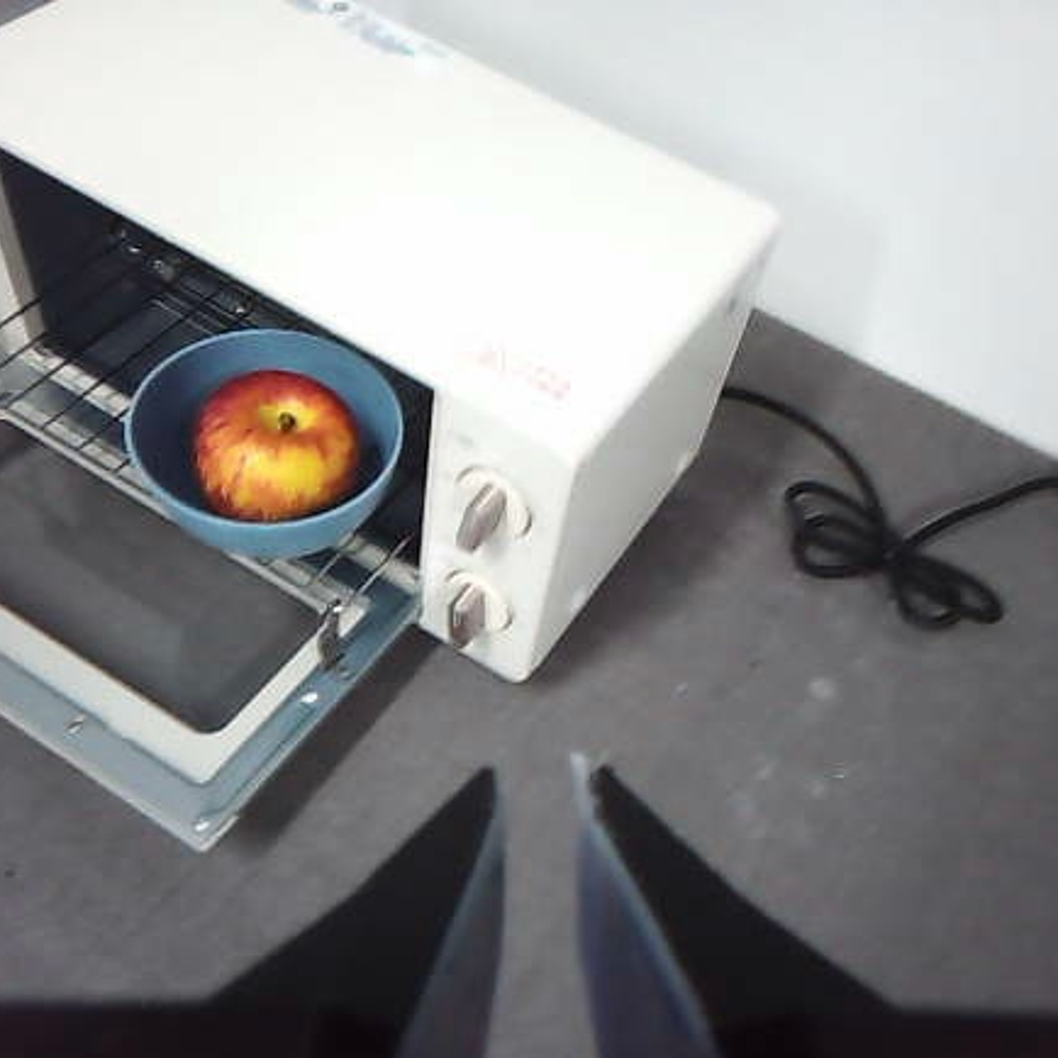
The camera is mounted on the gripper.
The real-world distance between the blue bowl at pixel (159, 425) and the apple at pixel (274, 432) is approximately 6.0 cm.
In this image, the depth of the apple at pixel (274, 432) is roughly 47.0 cm.
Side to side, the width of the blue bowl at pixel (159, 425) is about 11.7 cm.
